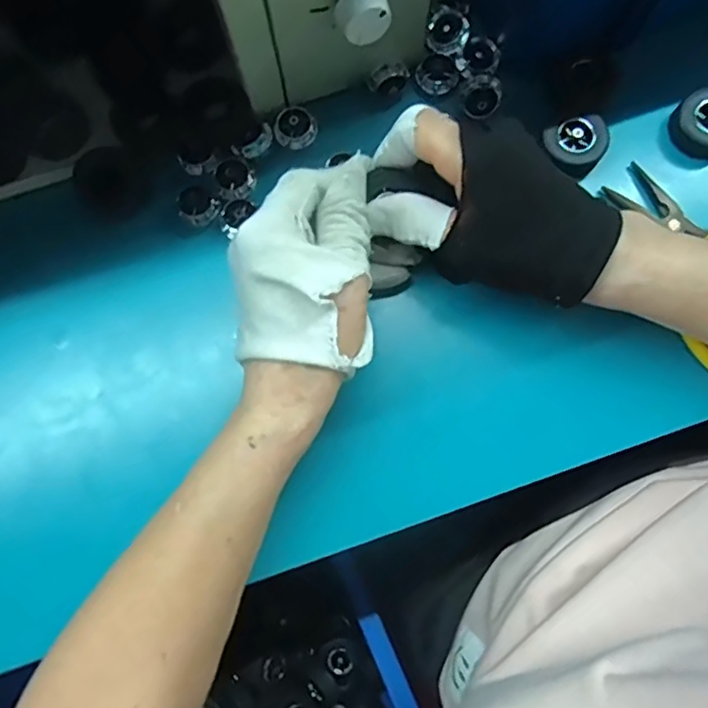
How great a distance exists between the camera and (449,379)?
13.54 inches

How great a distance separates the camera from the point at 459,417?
1.120 ft

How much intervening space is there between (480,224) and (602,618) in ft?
0.72

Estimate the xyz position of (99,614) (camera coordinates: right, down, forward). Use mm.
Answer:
(-106, 108, 248)

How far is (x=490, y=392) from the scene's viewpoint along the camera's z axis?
0.34 meters

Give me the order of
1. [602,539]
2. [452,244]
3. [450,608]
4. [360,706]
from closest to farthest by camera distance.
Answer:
[452,244] → [602,539] → [450,608] → [360,706]

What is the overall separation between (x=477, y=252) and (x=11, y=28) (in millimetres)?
309

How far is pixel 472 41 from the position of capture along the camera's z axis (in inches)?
13.69

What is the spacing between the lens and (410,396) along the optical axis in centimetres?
34.4

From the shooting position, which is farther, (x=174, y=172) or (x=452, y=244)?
(x=174, y=172)

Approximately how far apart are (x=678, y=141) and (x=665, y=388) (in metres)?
0.14

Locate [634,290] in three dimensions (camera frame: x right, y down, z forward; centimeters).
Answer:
(13.2, -3.0, 28.1)

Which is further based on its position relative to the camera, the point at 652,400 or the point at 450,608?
the point at 450,608

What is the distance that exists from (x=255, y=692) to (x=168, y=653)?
0.937 feet

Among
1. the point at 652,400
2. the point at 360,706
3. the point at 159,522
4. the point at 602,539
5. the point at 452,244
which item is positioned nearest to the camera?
the point at 159,522

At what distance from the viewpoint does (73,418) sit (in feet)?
1.50

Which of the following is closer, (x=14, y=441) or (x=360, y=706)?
(x=14, y=441)

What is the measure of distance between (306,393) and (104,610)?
123 mm

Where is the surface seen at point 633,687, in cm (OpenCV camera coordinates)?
(11.2, 13.3, 23.8)

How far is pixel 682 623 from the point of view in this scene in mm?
289

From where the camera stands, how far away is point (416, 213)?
0.30 metres

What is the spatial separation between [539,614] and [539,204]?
234mm

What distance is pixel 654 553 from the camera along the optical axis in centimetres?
33.3
